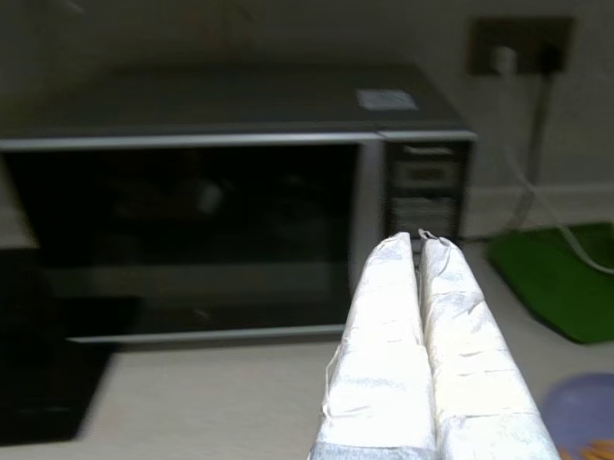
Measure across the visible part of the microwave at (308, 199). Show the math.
Actual size ≈ 46.4 cm
Endpoints: (20, 209), (464, 195)
Size in pixels = √((464 - 20)² + (209 - 195)²) = 444 px
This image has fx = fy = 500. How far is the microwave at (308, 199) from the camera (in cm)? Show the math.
Distance = focal length × actual size / size in pixels = 500 × 46.4 / 444 = 52.3 cm
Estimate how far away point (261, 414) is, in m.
0.559
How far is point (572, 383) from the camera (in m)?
0.590
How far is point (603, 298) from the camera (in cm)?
74.0
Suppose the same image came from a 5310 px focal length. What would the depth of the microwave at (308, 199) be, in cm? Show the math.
Distance = focal length × actual size / size in pixels = 5310 × 46.4 / 444 = 554.9 cm
